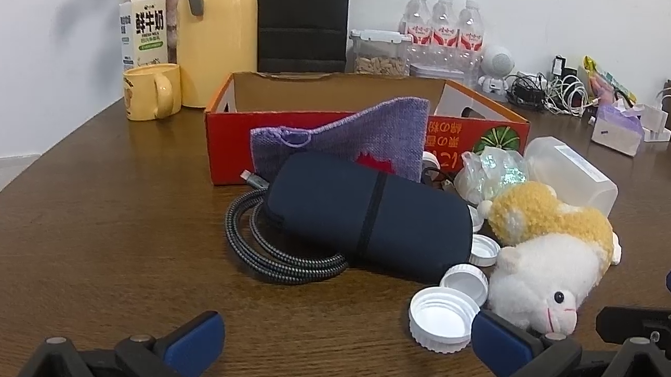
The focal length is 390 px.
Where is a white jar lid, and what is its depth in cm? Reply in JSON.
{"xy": [442, 313], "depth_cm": 21.5}
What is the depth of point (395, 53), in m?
0.713
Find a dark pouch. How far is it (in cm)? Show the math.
Location: (398, 224)
Endpoints: (270, 185), (470, 248)
Span in pixels = √((470 − 270)² + (248 − 185)²) = 210 px
Physical span ≈ 14.0 cm
Distance = focal length × physical span / span in pixels = 390 × 14.0 / 210 = 26.0 cm
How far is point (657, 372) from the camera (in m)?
0.065
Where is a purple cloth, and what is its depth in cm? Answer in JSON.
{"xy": [384, 137], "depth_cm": 31.8}
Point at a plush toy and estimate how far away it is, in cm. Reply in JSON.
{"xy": [560, 250], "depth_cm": 21.2}
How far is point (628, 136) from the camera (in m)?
0.589
